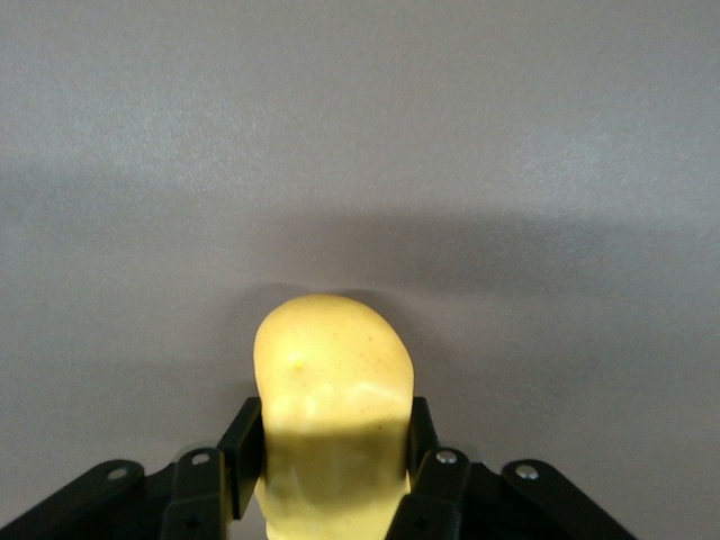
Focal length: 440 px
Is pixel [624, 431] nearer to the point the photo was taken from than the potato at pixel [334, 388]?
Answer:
No.
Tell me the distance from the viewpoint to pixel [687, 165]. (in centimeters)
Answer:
16.8 cm.
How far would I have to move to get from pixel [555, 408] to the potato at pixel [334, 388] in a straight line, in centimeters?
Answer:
10.6 cm.
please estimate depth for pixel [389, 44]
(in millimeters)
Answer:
157 mm.
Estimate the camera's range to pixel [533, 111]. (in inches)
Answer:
6.4 in.
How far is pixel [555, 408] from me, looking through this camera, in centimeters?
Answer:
18.3 cm.
